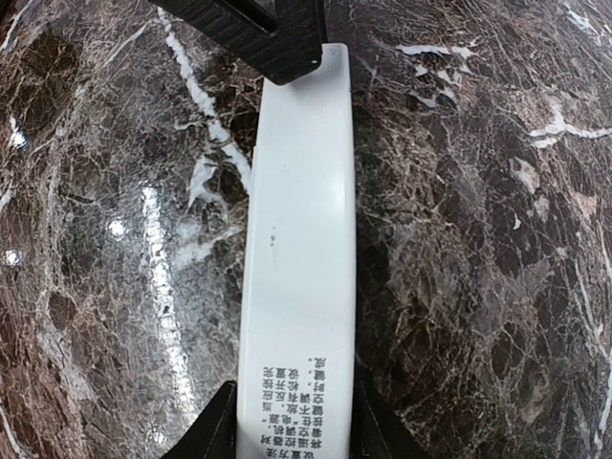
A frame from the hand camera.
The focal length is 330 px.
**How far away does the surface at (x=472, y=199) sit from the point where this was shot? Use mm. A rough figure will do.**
110

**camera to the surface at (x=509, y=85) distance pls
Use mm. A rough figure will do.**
122

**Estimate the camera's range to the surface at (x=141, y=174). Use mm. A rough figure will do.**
122

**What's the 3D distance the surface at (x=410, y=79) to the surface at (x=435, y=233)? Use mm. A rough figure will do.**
68

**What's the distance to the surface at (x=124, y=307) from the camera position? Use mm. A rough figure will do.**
109

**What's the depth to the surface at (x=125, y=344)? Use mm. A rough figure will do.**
106

